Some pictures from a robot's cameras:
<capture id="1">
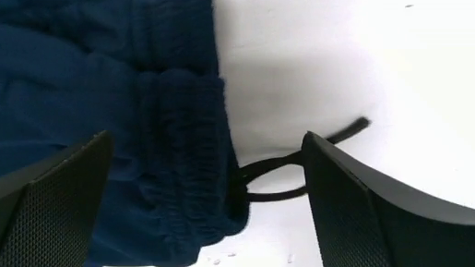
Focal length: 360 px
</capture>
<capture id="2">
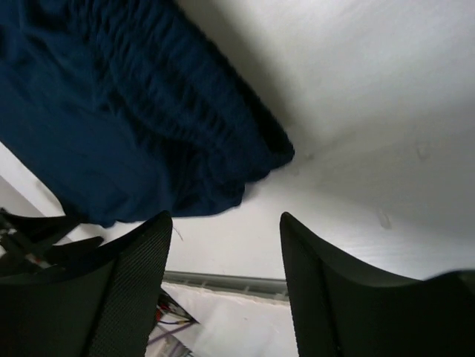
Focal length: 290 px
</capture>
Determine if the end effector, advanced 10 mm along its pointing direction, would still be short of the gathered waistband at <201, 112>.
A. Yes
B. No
A
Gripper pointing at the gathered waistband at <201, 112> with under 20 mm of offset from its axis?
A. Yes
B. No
B
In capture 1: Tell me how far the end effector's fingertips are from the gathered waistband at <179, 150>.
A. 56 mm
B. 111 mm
A
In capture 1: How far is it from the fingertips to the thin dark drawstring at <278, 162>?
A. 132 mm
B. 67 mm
A
